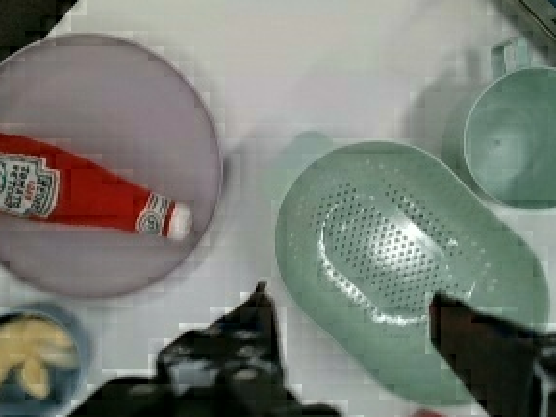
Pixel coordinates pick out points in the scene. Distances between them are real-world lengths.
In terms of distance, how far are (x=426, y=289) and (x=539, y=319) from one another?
0.321ft

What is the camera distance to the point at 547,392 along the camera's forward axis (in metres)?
0.124

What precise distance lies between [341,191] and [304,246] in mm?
63

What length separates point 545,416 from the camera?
12.4cm

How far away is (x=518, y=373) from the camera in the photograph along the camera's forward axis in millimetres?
137

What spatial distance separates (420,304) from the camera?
1.870 ft

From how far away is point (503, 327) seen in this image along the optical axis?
5.81 inches

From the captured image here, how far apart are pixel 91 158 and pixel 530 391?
509mm

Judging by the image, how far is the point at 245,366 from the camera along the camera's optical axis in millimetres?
113

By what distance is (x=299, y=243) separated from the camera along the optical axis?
0.558 metres

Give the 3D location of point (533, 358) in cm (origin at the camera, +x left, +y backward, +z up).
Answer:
(-5.4, -12.9, -3.2)

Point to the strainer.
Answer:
(403,252)

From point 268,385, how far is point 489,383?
0.235ft

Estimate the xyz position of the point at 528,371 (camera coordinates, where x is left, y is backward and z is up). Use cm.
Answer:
(-5.4, -13.1, -3.5)

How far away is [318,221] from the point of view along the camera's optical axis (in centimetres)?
56.5
